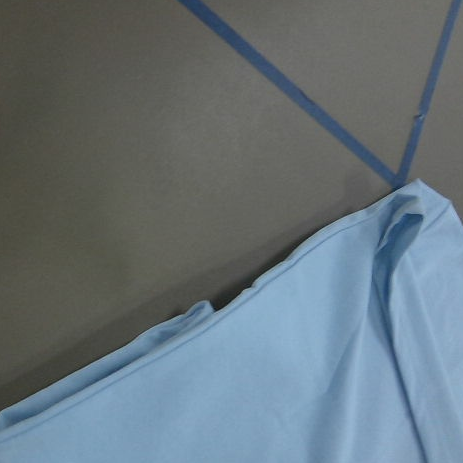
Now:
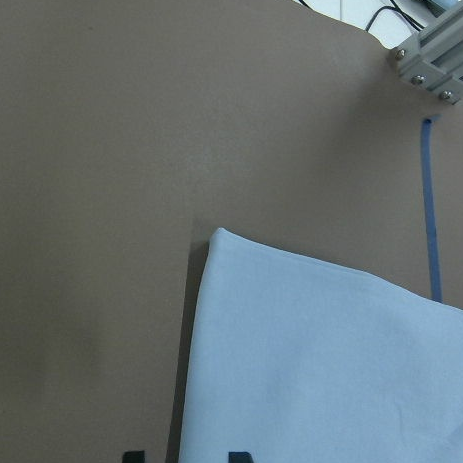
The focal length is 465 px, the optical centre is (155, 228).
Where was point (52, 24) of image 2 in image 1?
out of view
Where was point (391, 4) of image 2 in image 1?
out of view
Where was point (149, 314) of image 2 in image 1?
out of view
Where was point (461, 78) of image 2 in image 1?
out of view
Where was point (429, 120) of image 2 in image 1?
out of view
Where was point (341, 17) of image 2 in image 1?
out of view
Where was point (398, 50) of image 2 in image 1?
out of view
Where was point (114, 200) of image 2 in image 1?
out of view
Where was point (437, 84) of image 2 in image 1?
out of view
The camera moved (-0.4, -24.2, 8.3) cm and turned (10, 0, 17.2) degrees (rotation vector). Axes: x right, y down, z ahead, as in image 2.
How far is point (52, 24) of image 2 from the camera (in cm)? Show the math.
Same point in image 1: out of view, so can't triangulate
Depth ≈ 27.4 cm
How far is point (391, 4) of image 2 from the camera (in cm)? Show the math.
Same point in image 1: out of view, so can't triangulate
Depth ≈ 63.8 cm
